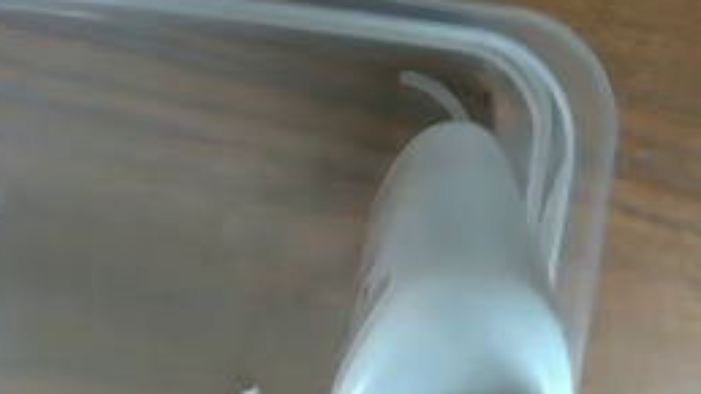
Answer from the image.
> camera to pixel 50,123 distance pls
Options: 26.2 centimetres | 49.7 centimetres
26.2 centimetres
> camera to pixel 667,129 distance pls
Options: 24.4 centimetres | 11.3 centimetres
24.4 centimetres
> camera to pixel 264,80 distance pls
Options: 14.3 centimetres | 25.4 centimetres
25.4 centimetres
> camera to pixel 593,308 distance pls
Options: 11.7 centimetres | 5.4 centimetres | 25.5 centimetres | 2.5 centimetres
25.5 centimetres
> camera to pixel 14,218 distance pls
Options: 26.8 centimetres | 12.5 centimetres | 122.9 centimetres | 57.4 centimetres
26.8 centimetres
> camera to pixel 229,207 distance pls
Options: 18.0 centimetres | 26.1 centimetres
26.1 centimetres
